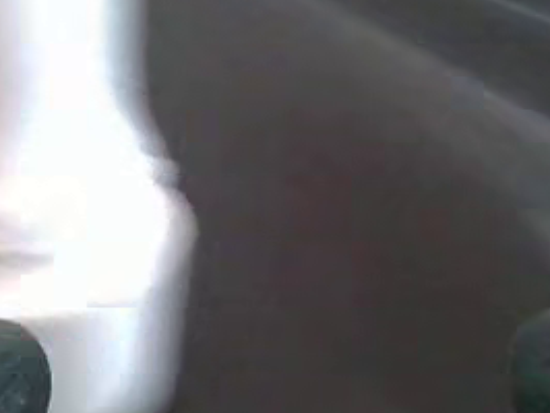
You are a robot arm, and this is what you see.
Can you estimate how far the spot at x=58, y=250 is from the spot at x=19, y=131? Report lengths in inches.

0.8

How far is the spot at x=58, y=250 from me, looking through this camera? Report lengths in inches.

5.3

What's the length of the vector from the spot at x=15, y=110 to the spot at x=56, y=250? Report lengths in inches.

0.9

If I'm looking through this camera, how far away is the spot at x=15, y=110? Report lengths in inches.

4.9

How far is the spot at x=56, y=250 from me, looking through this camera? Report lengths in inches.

5.3

